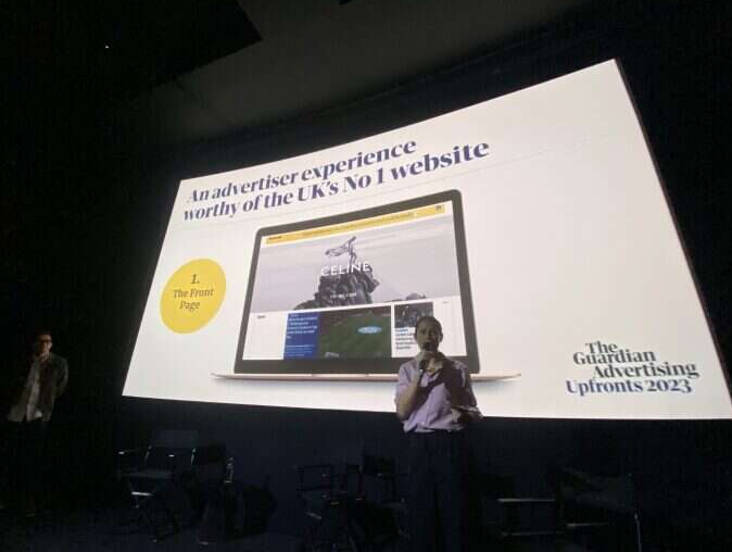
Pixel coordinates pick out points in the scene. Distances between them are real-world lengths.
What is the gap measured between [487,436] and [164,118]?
4.08 metres

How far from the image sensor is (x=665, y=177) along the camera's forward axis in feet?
7.19

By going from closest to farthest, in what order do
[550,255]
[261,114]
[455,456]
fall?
[455,456], [550,255], [261,114]

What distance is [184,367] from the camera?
2870 millimetres

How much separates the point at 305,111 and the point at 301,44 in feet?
2.43

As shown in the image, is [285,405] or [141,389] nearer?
[285,405]

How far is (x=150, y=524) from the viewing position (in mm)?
2979

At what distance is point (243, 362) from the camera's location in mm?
2608

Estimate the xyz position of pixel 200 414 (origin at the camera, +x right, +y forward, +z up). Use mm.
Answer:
(-1510, 3450, -1261)

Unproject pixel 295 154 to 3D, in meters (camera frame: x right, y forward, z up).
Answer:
(-0.67, 3.64, 1.15)

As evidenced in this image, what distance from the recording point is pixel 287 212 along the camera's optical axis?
303 centimetres

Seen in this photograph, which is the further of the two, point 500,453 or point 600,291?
point 500,453

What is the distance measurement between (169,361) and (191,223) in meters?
1.24

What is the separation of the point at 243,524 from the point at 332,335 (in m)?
1.77

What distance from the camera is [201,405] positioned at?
3.43 m

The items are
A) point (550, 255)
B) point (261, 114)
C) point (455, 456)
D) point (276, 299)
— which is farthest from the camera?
point (261, 114)

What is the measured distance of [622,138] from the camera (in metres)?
2.11

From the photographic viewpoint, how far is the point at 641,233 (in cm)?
191

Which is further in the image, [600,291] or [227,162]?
[227,162]

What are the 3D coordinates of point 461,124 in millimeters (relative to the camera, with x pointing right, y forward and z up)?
(656, 2658, 1049)

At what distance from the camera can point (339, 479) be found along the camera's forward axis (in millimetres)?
2872

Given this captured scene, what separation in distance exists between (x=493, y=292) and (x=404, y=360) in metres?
0.63

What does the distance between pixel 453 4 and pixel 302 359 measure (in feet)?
8.71
